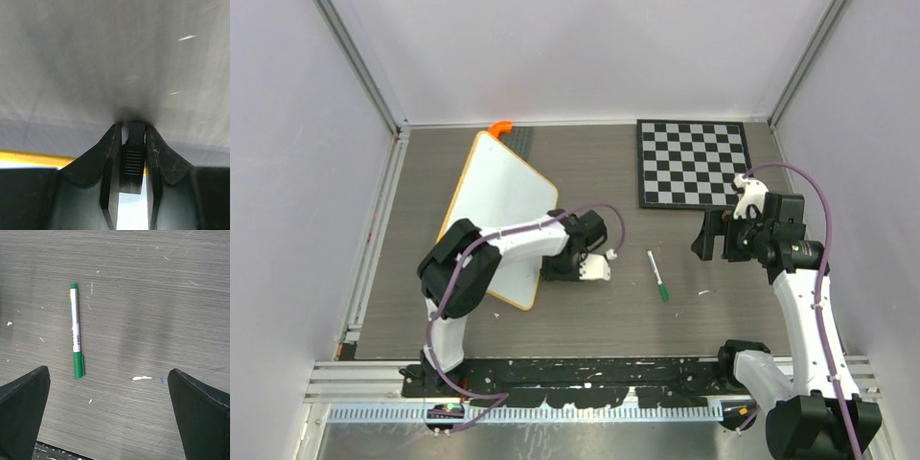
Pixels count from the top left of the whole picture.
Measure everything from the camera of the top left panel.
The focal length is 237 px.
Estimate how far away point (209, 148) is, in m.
0.167
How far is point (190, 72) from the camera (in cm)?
10.4
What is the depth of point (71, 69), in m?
0.107
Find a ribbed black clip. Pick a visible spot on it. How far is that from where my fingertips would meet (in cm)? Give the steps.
Where the fingertips would meet: pixel (132, 129), depth ≈ 14.9 cm
Ribbed black clip: pixel (133, 159), depth ≈ 12.8 cm
Forward = object depth − fingertip depth = 12.8 − 14.9 = -2.1 cm
Right of the fingertips ≈ 0.1 cm
Down from the fingertips ≈ 1.4 cm
Total distance = √(forward² + right² + down²) = √((-2.1)² + 0.1² + 1.4²) = 2.5 cm
